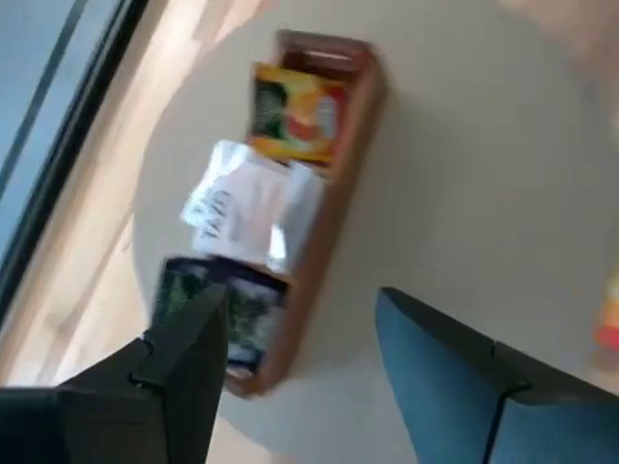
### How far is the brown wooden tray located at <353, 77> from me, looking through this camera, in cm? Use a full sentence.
Along the camera's viewing axis, the brown wooden tray located at <353, 77> is 28.5 cm out.

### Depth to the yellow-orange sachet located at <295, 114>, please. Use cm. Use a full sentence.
The yellow-orange sachet located at <295, 114> lies at roughly 28.4 cm from the camera.

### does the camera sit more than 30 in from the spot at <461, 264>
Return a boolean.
false

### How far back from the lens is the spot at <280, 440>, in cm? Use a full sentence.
The distance from the camera to the spot at <280, 440> is 32.3 cm.

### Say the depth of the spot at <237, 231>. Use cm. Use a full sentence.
The spot at <237, 231> sits 27.7 cm from the camera.

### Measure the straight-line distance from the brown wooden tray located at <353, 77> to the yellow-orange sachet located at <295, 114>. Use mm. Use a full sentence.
The estimated distance from the yellow-orange sachet located at <295, 114> to the brown wooden tray located at <353, 77> is 46 mm.

